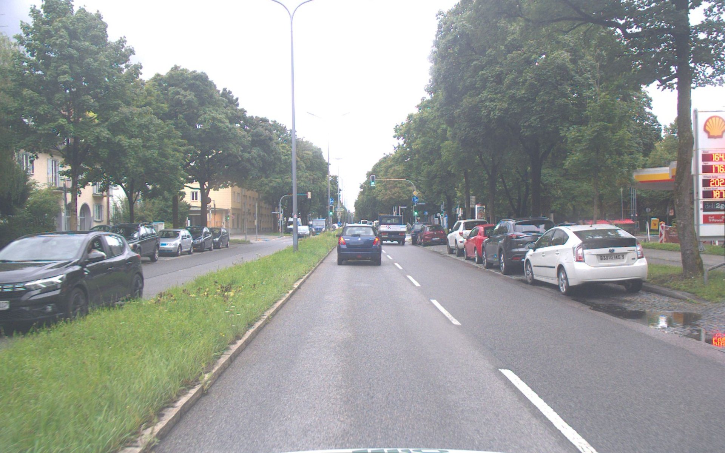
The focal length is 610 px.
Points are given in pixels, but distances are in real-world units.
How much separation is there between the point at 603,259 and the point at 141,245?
971 cm

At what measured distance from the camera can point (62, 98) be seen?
25.2m

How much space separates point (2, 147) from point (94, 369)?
86.3 feet

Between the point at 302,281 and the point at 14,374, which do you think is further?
the point at 302,281

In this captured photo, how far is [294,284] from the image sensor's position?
45.1ft

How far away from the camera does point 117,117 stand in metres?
26.5

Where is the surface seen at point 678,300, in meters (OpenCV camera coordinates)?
(6.16, 1.48, 12.12)

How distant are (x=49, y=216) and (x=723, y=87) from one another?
37.5m

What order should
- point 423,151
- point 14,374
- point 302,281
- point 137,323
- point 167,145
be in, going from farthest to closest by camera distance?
point 423,151 → point 167,145 → point 302,281 → point 137,323 → point 14,374

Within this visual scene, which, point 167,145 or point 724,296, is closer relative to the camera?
point 724,296

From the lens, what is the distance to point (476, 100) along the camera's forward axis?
2335 cm

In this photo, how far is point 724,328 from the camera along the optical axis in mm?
9210

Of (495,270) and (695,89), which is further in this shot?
(495,270)

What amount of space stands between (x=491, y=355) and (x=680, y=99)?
9.67 m

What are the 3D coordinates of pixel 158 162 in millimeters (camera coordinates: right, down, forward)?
(-11536, -3138, 33480)

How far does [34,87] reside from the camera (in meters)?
26.8

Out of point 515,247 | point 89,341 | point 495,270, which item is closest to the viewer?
point 89,341

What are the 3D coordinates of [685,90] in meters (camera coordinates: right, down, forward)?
(7.19, -2.87, 13.81)

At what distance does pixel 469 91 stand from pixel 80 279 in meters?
20.3

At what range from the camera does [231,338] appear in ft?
22.9

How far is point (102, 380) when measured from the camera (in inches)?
166

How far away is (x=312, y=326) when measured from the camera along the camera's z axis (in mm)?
9163

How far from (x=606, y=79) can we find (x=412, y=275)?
7599 mm
